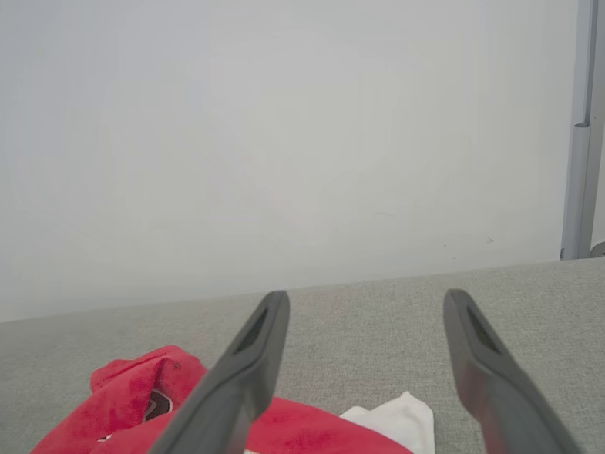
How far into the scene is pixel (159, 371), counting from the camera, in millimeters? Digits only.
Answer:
247
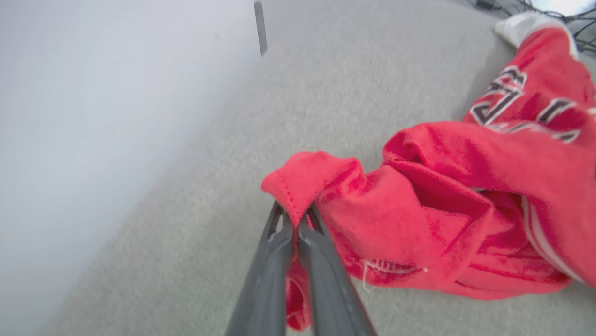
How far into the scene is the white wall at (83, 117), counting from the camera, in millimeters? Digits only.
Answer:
240
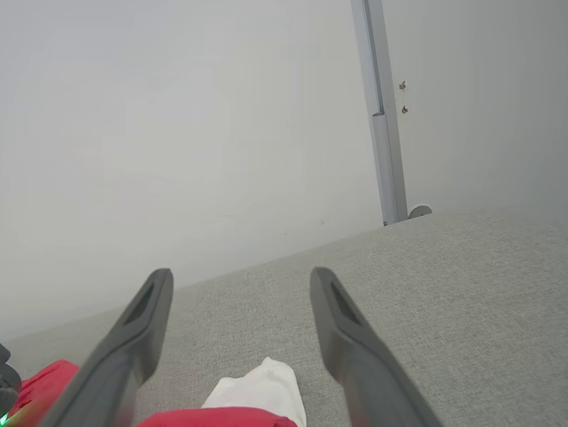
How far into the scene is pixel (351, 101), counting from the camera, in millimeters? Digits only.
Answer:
540
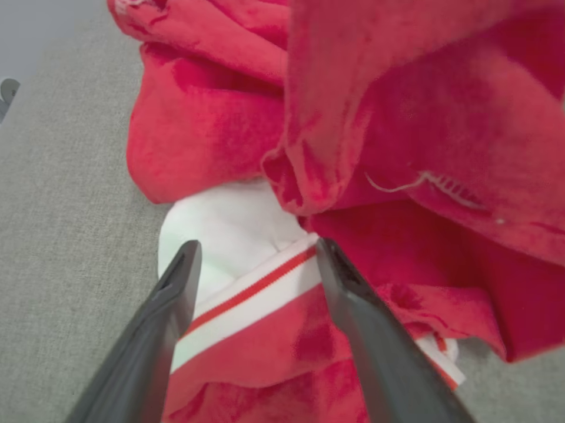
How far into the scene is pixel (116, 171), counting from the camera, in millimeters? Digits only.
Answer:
195
